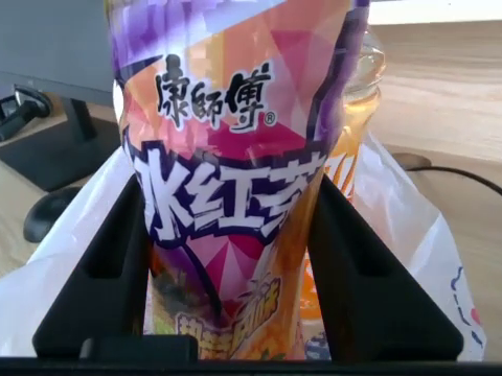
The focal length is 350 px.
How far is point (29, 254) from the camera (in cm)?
33.9
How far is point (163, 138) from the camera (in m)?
0.08
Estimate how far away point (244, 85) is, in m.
0.07
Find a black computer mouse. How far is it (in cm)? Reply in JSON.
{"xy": [44, 213], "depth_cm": 36.0}
